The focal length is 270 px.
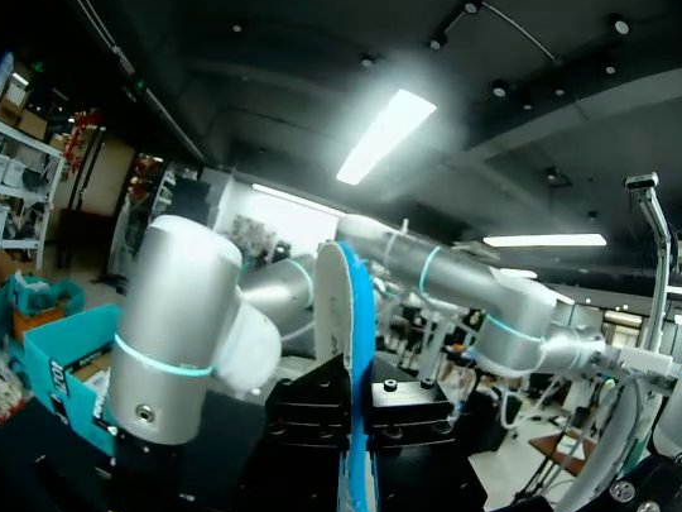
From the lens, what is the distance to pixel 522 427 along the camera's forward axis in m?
1.960

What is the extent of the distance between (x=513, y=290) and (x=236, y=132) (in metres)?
4.514

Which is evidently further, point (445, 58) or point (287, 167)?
point (287, 167)

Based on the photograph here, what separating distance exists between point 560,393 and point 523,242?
2.574 m

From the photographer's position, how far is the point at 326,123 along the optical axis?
9.741 ft

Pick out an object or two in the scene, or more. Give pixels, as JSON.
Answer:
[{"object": "insole", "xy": [351, 369]}]

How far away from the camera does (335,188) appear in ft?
15.162

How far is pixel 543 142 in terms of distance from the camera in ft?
6.090

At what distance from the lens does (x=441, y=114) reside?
2.189m

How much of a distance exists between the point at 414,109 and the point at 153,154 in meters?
4.260

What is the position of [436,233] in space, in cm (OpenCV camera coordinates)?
(179.1, -43.3, 480.3)

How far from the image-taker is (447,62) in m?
1.560

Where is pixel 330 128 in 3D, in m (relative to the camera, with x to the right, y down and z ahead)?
(-0.148, -1.582, 3.053)

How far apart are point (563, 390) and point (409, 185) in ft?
13.226

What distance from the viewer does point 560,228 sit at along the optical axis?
2963 millimetres

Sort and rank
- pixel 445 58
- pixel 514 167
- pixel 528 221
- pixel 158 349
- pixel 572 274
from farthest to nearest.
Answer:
1. pixel 572 274
2. pixel 528 221
3. pixel 514 167
4. pixel 445 58
5. pixel 158 349

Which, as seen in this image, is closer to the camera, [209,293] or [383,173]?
[209,293]

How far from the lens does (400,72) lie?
73.36 inches
